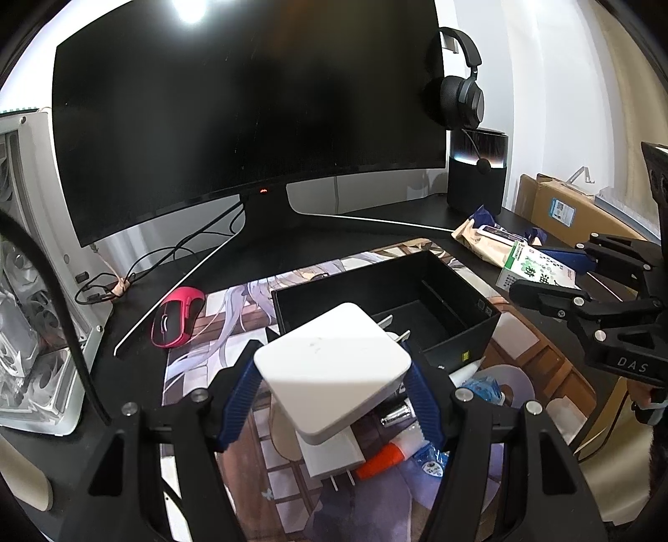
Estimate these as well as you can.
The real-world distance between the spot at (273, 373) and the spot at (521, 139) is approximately 0.731 m.
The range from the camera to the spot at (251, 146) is 0.279 m.
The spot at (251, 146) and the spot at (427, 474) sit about 0.384 m from each other.
